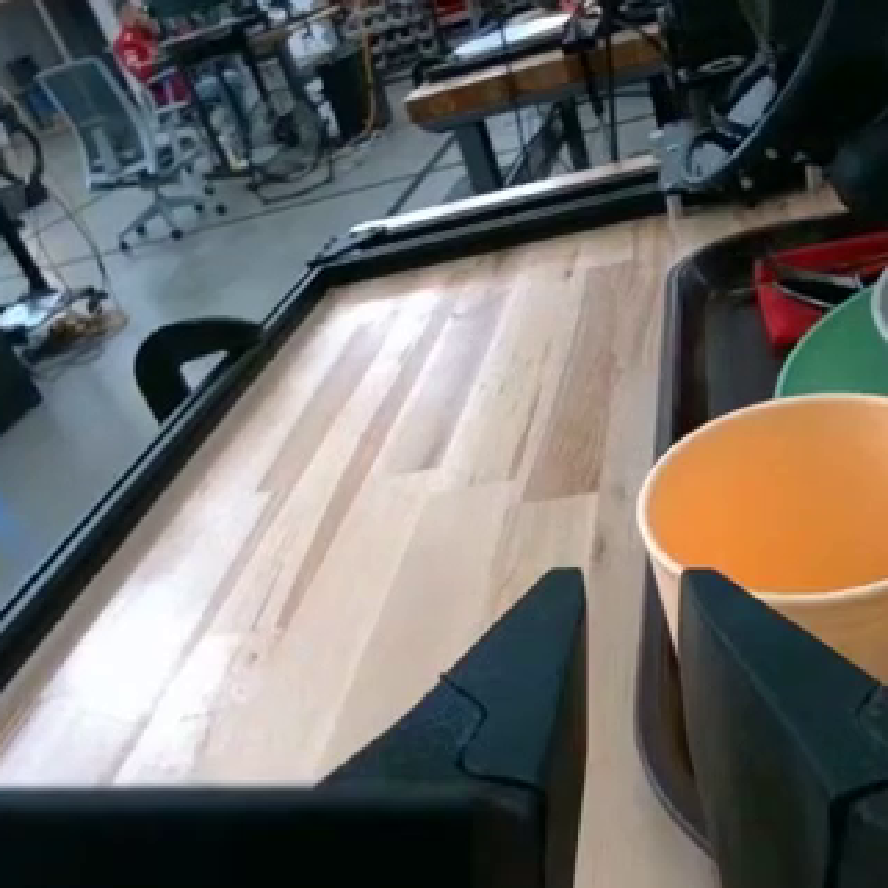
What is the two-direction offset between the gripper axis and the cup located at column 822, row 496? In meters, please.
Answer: Move the gripper 0.063 m right and 0.040 m down.
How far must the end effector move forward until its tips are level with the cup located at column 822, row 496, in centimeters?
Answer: 13.9 cm in the pointing direction.
